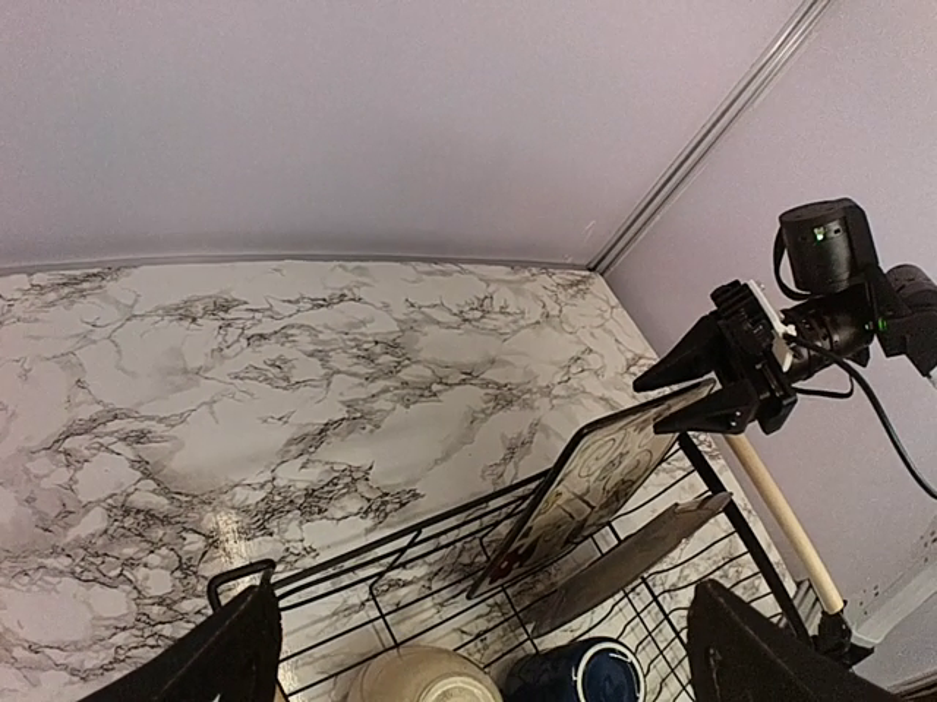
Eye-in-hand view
[request] Camera's-eye view: which sideways move, left or right, would carry the gripper clear of the dark blue mug?
[reply] left
[request] After mirroring the image left-to-right, on which side of the gripper, right or left, would the dark blue mug sit?
[reply] left
